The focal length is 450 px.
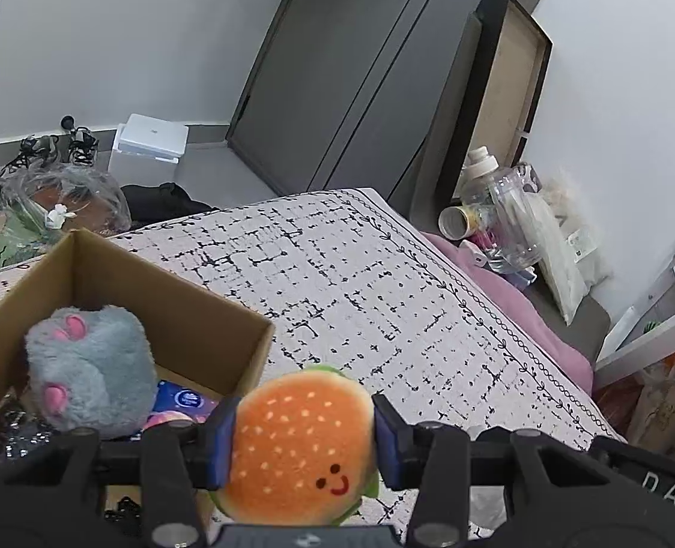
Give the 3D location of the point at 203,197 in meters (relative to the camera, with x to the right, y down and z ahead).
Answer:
(-0.412, -0.242, 1.335)

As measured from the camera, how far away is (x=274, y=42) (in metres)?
1.42

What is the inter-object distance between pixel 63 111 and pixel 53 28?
0.905ft

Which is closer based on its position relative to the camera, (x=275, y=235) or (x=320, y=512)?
(x=320, y=512)

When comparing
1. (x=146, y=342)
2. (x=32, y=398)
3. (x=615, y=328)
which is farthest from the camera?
(x=615, y=328)

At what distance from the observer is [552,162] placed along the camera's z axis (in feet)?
3.19

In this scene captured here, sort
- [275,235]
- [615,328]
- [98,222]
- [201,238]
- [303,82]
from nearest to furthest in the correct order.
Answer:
[201,238], [275,235], [615,328], [98,222], [303,82]

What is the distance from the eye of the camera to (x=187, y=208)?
114.3cm

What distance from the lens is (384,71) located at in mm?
1192

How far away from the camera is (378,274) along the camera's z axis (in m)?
0.53

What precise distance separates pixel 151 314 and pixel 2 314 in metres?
0.11

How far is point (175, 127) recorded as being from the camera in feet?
4.18

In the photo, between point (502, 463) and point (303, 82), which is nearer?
point (502, 463)

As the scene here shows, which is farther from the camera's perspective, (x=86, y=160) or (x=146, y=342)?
(x=86, y=160)

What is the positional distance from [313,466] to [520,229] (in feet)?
2.51

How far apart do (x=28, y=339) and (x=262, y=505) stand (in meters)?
0.20

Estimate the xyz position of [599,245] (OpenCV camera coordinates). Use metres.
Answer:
(0.624, -0.074, 0.931)

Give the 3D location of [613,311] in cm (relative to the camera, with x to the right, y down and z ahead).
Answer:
(67.1, 8.2, 93.3)

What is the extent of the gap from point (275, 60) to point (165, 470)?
5.191ft

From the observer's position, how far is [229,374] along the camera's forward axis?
1.007 ft

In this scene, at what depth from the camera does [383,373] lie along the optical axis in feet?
1.40

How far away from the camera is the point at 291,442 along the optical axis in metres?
0.11

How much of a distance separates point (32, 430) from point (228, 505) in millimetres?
164
